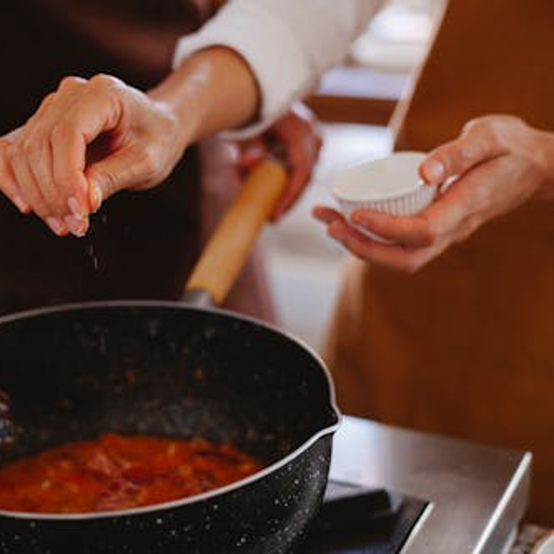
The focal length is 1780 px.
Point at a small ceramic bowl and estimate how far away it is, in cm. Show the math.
Position in the image: (385, 187)
Endpoints: (331, 192), (436, 187)
Apparent span = √((436 − 331)² + (192 − 187)²) = 105 px
Physical span ≈ 6.5 cm
Distance from the camera = focal length × physical span / apparent span = 1780 × 6.5 / 105 = 110.2 cm
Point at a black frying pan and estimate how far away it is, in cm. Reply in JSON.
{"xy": [152, 398], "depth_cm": 116.0}
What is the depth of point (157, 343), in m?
1.13
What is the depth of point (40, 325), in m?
1.12
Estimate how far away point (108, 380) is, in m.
1.16
